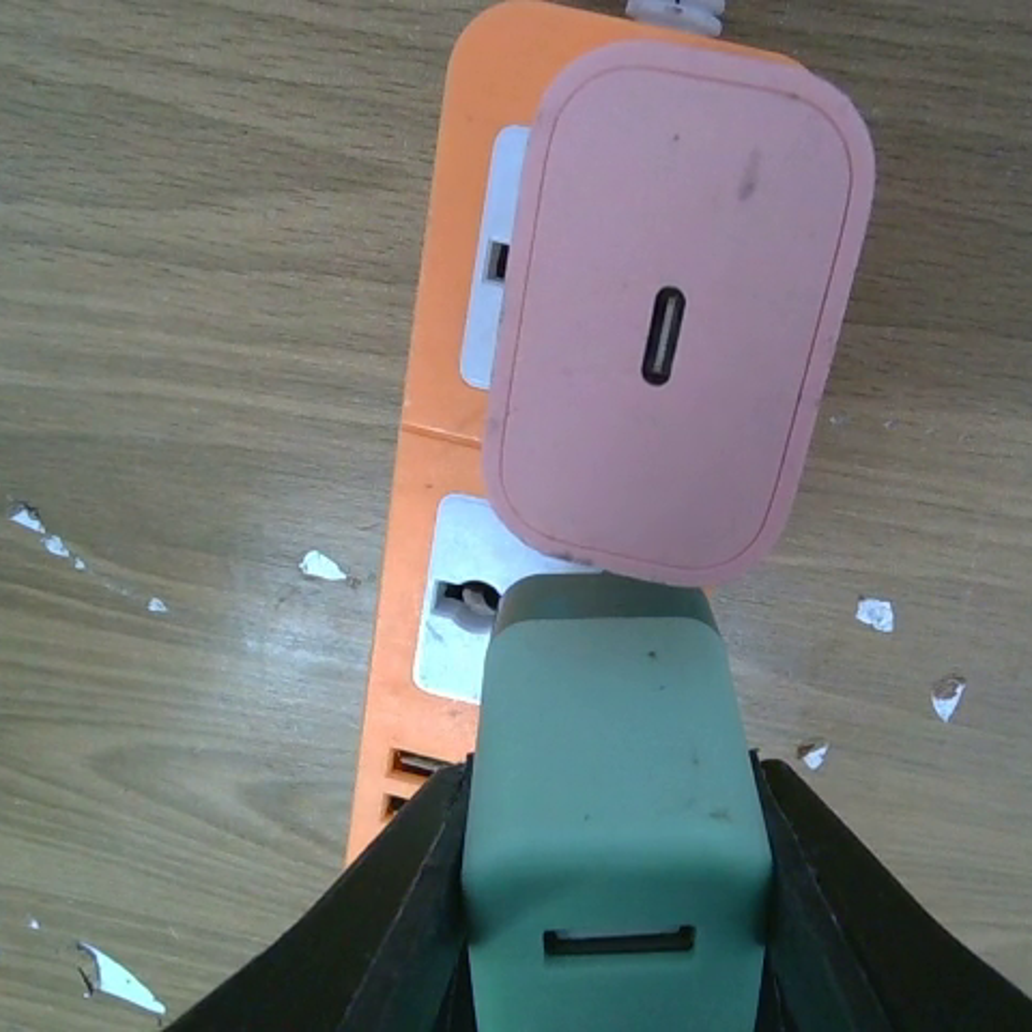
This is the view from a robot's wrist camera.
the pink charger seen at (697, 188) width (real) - 3 centimetres.
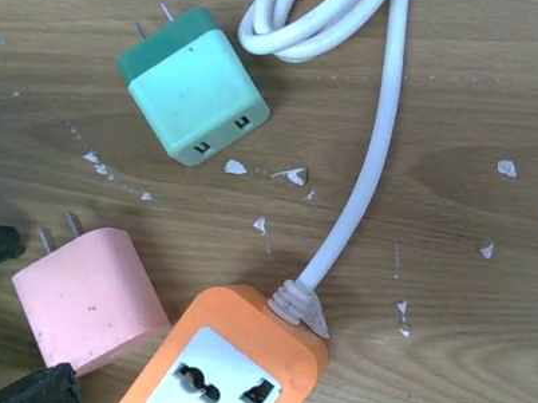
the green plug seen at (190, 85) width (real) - 4 centimetres.
